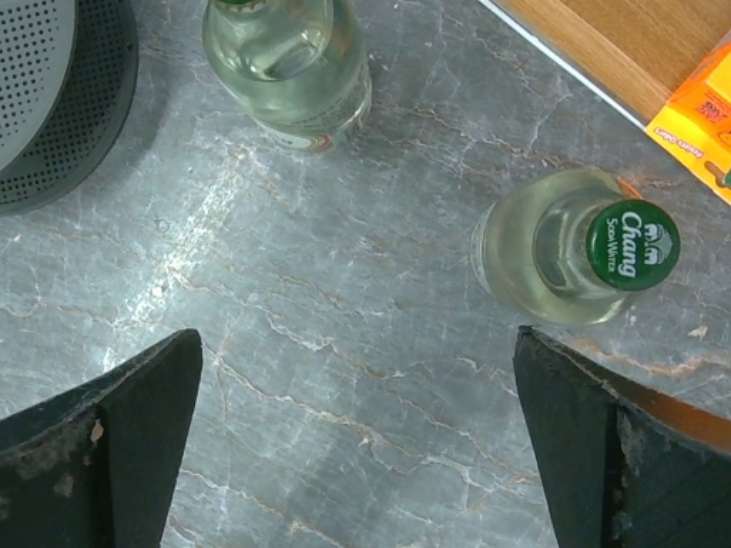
If the arms must not cross, with one working from the image's left and the other from its right, which object goes to the right arm, the green-capped bottle @ (285, 50) or the dark perforated spool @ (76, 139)?
(A) the dark perforated spool (B) the green-capped bottle
-> B
Someone named the side of the dark perforated spool that the green-capped bottle @ (285, 50) is on and got it right. Which side did they name, left or right?
(A) left (B) right
-> B
Of the statements the dark perforated spool is nearer or the green-capped bottle @ (285, 50) is nearer, regarding closeness to the lens, which one is an error?
(A) the green-capped bottle is nearer (B) the dark perforated spool is nearer
-> B
